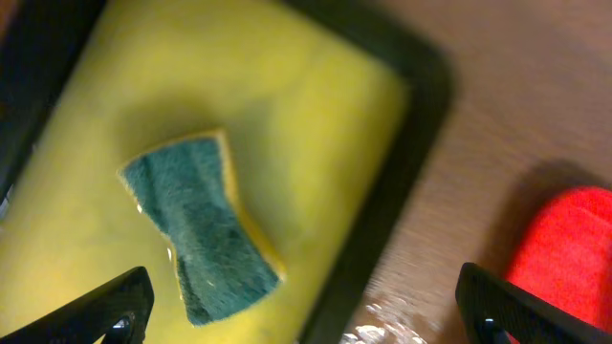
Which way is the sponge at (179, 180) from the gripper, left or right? left
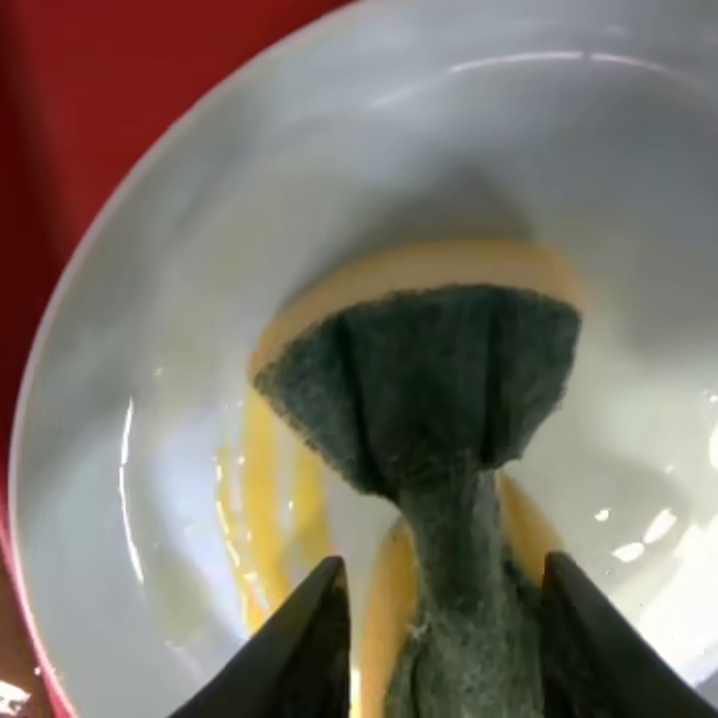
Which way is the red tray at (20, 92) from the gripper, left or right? left
